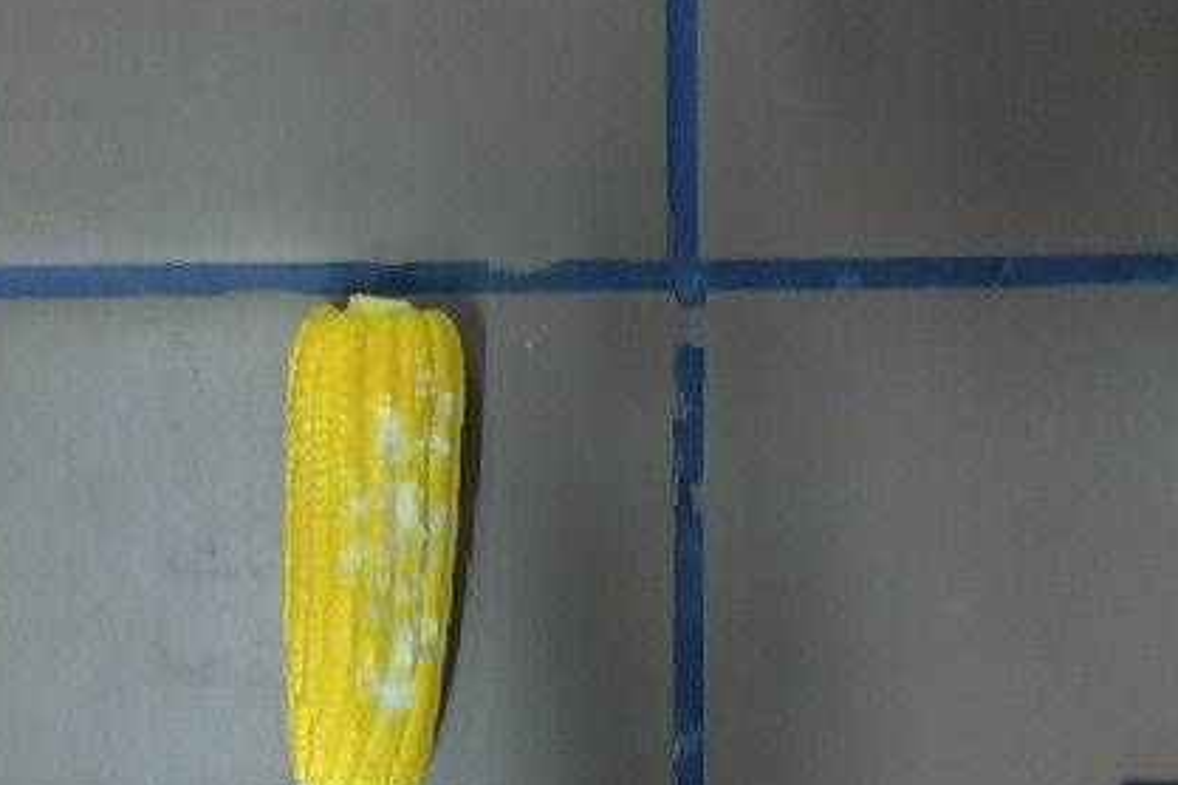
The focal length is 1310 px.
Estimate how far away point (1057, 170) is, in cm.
42.5
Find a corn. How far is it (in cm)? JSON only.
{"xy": [374, 362], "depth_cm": 37.2}
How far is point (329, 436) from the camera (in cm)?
37.3
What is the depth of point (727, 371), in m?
0.423
